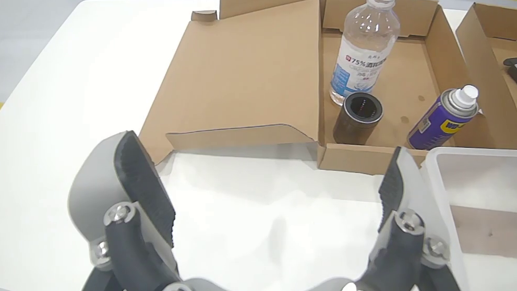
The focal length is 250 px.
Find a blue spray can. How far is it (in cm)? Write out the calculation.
Pixel: (454, 107)
Endpoints: (432, 105), (457, 130)
Apparent span = √((457 - 432)² + (130 - 105)²) = 35 px
Real span ≈ 4.2 cm
Distance from the camera = focal length · real span / apparent span = 250 · 4.2 / 35 = 30.0 cm
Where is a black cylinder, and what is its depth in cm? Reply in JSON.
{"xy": [361, 113], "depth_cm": 33.5}
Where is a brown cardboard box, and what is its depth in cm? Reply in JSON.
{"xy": [266, 46], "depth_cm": 41.9}
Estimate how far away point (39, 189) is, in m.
0.346
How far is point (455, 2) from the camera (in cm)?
190.4
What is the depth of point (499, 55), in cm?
45.5
